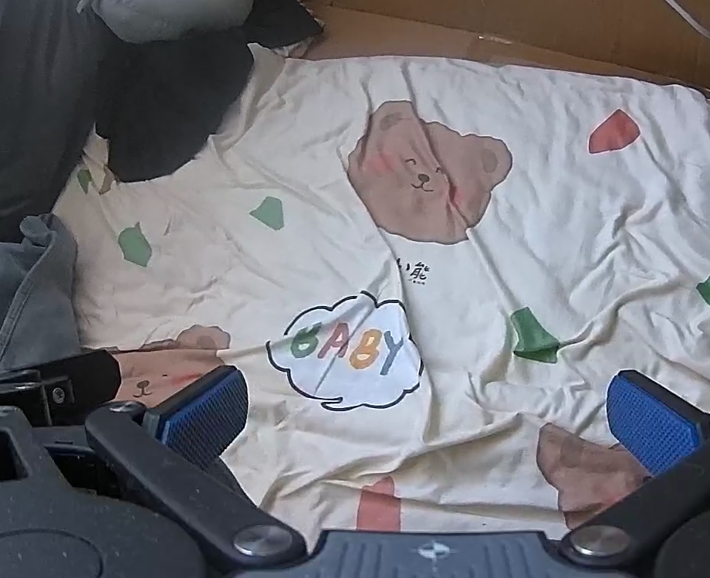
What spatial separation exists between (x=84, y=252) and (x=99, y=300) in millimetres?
100

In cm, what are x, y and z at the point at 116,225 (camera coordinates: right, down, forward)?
(-35.1, -8.5, 78.4)

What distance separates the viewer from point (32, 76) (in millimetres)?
744

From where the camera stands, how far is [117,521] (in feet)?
0.200

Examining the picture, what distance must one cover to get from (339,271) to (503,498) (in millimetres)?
309

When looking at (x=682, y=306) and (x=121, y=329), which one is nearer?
(x=682, y=306)

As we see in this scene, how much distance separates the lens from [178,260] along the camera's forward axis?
0.726 meters

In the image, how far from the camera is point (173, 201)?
2.543ft

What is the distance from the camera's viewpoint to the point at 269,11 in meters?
0.876

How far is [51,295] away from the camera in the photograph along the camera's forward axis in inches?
27.37

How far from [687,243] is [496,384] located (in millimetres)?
260

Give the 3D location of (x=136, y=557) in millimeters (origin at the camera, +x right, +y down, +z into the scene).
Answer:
(-25, 30, 55)

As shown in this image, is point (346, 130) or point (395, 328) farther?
point (346, 130)

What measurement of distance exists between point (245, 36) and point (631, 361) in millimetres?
706

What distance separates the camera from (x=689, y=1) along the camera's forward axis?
1.711ft

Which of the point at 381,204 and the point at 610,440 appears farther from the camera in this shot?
the point at 381,204

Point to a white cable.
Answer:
(673, 2)

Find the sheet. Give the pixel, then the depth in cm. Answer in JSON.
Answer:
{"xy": [598, 217], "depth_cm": 59.1}

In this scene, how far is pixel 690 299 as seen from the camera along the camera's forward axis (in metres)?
0.513
